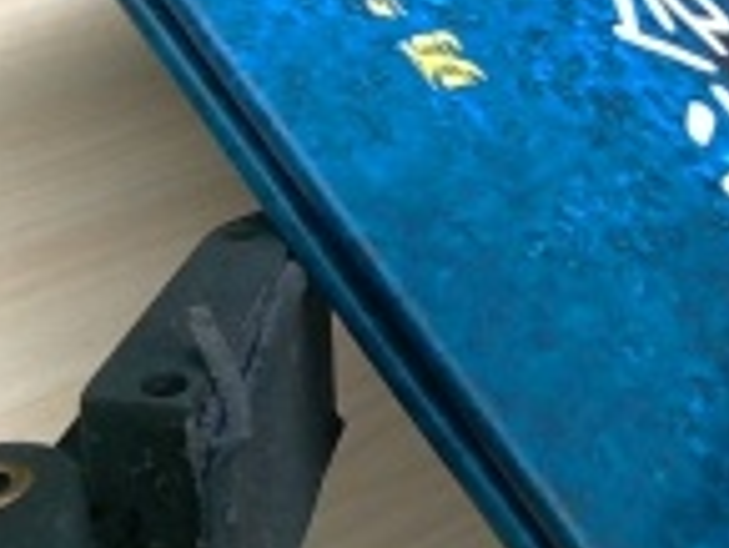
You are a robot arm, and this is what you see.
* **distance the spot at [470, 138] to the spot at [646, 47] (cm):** 4.9
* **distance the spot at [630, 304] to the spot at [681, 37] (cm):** 6.9
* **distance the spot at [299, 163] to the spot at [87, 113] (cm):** 14.4
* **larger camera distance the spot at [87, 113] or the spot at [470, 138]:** spot at [87, 113]
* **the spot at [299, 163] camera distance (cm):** 9.7
